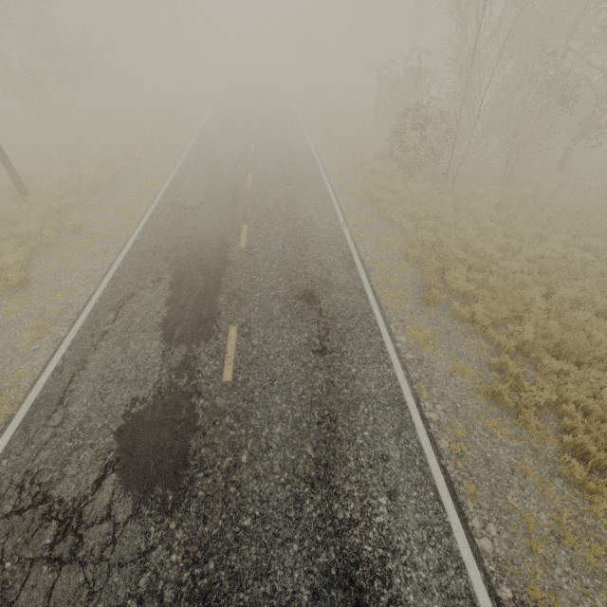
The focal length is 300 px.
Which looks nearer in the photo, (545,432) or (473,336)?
(545,432)

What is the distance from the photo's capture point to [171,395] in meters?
5.78

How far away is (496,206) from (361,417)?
12.8 metres

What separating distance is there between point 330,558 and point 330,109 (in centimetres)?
2957

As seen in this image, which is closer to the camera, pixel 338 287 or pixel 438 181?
pixel 338 287

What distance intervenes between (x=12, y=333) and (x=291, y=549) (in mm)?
7694

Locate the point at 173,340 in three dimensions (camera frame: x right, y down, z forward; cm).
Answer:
(-291, 83, 676)

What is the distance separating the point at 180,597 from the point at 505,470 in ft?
17.5

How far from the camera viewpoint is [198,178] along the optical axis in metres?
13.9

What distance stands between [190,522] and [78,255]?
8.62 m

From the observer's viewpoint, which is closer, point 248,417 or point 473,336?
point 248,417

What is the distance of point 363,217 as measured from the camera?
11961mm

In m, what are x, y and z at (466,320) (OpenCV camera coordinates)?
(4.27, 0.44, 7.96)

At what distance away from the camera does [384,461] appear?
513 centimetres

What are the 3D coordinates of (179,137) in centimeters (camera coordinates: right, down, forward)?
(-789, -1056, 1936)

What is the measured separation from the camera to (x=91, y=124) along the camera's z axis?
64.2 ft

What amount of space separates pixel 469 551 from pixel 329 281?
20.6ft

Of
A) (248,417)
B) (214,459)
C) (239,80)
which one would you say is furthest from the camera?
(239,80)

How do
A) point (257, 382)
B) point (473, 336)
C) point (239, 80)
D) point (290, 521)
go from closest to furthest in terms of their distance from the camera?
point (290, 521)
point (257, 382)
point (473, 336)
point (239, 80)

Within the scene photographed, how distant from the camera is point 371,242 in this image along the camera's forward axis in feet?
35.7

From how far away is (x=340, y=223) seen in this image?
11484 mm
